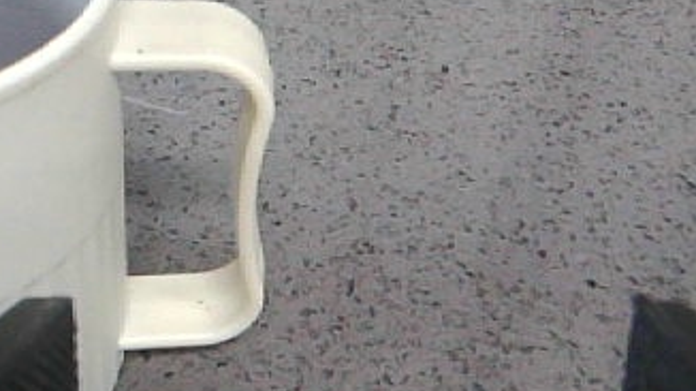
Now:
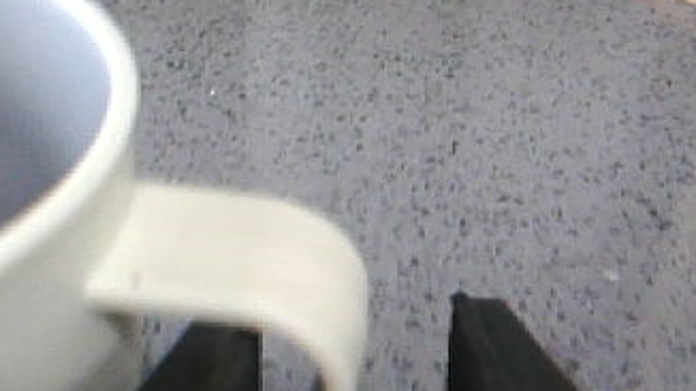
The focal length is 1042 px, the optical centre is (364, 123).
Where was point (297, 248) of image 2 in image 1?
moved
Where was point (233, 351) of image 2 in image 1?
on the gripper
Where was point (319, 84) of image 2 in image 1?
out of view
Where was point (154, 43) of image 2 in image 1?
out of view
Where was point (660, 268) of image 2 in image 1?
out of view
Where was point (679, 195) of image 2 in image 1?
out of view
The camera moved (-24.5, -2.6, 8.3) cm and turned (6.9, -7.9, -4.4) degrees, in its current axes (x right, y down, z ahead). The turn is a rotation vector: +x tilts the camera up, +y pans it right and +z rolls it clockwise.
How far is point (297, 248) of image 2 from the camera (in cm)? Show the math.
Match in image 1: it moved, so can't triangulate
Depth ≈ 10.5 cm
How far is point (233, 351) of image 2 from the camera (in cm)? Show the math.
Match in image 1: it moves with the camera, so can't triangulate
Depth ≈ 9.9 cm
